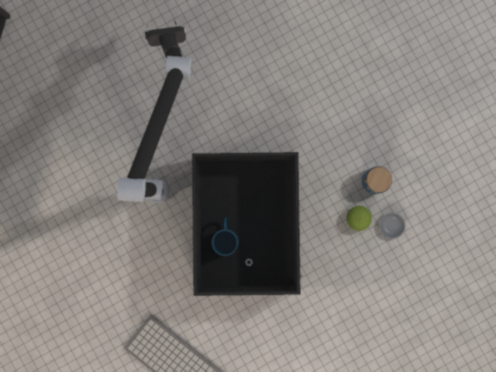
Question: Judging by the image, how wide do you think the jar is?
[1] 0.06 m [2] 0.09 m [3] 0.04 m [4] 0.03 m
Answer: 2

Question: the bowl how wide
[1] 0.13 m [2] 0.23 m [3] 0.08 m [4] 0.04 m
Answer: 3

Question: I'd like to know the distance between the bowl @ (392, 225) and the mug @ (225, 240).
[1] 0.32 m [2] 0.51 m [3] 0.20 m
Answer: 2

